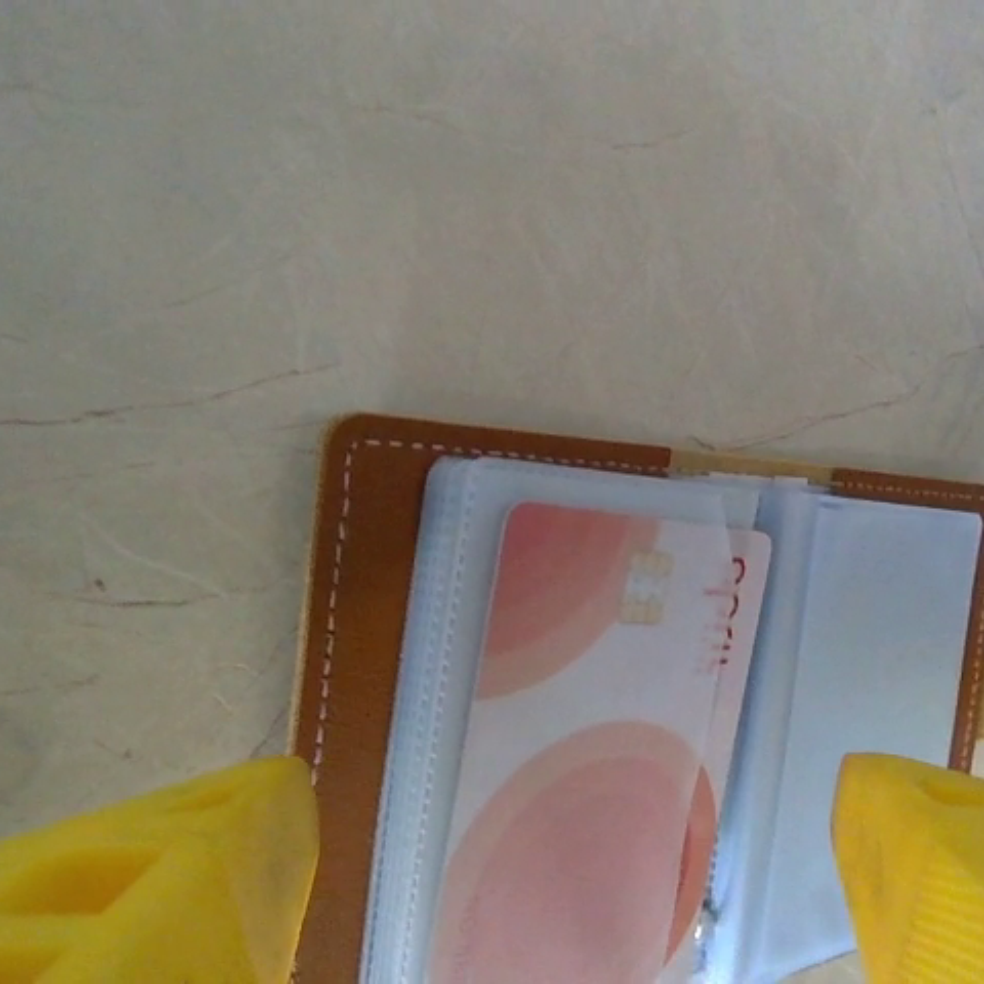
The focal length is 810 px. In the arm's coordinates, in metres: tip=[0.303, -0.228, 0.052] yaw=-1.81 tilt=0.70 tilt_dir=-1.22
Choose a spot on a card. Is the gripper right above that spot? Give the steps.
Card: pixel (622, 616)
Going straight down, the gripper lands at: (478, 739)
Error right in the image ≈ 0.024 m
Error up in the image ≈ 0.014 m
Image right, in the arm's axes = (cos(yaw), sin(yaw)) = (cos(-1.81), sin(-1.81)) = (-0.237, -0.972)
Image up, in the arm's axes = (-sin(yaw), cos(yaw)) = (0.972, -0.237)
Move = error right × image right + error up × image up = 0.024 × (-0.237, -0.972) + 0.014 × (0.972, -0.237) = (0.008, -0.027) m
New position = tip + move = (0.303, -0.228) + (0.008, -0.027) = (0.311, -0.255) m
Distance to move = √(0.008² + (-0.027)²) = 0.028 m
Lined up (within 0.02 m)? 0.028 ≥ 0.02, so no
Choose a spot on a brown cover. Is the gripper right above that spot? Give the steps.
Brown cover: pixel (380, 460)
Going straight down, the gripper lands at: (478, 739)
Error right in the image ≈ -0.010 m
Error up in the image ≈ 0.039 m
Image right, in the arm's axes = (cos(yaw), sin(yaw)) = (cos(-1.81), sin(-1.81)) = (-0.237, -0.972)
Image up, in the arm's axes = (-sin(yaw), cos(yaw)) = (0.972, -0.237)
Move = error right × image right + error up × image up = -0.010 × (-0.237, -0.972) + 0.039 × (0.972, -0.237) = (0.040, 0.000) m
New position = tip + move = (0.303, -0.228) + (0.040, 0.000) = (0.343, -0.228) m
Distance to move = √(0.040² + 0.000²) = 0.040 m
Lined up (within 0.02 m)? 0.040 ≥ 0.02, so no
